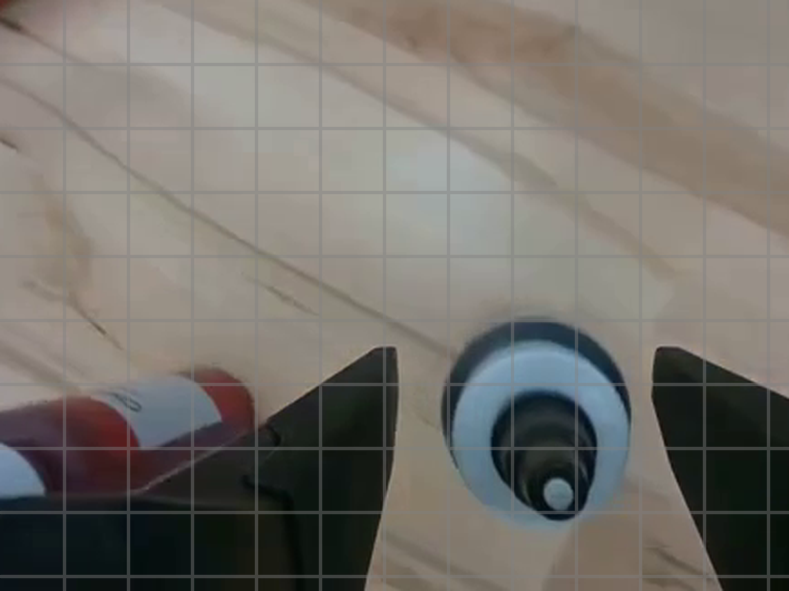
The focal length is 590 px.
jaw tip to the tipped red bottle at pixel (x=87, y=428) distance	9.4 centimetres
